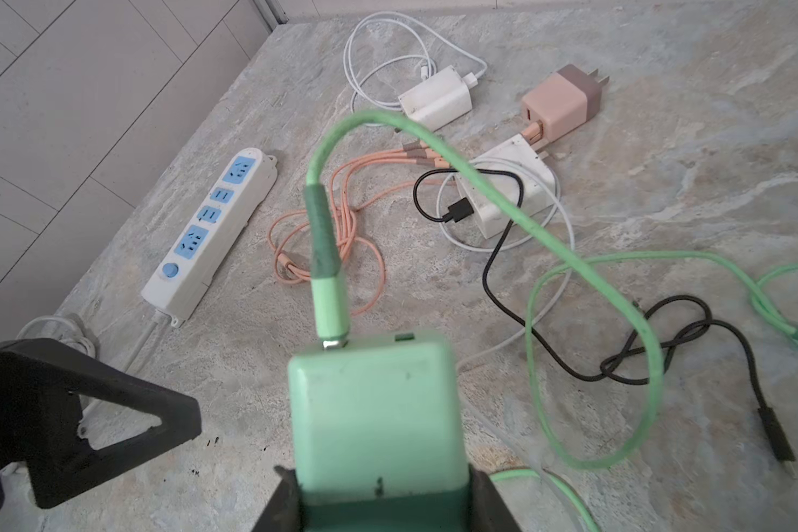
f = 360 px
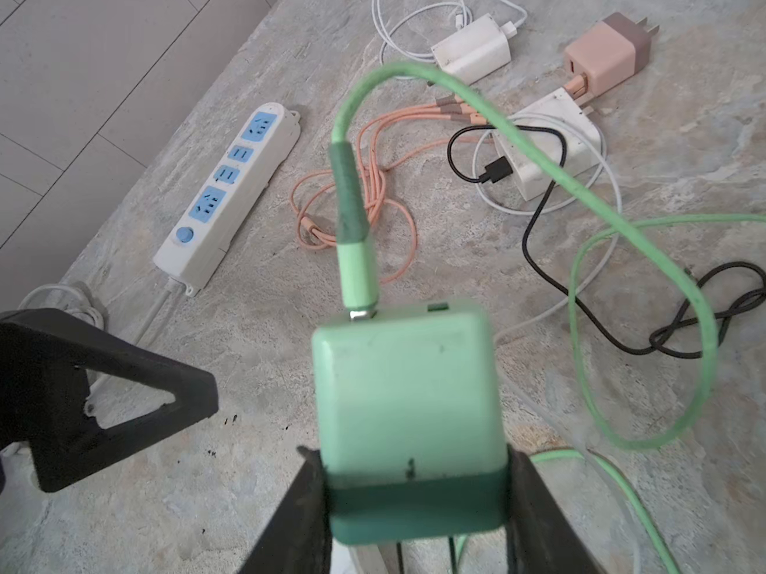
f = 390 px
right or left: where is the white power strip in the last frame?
left
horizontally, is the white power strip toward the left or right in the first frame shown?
left
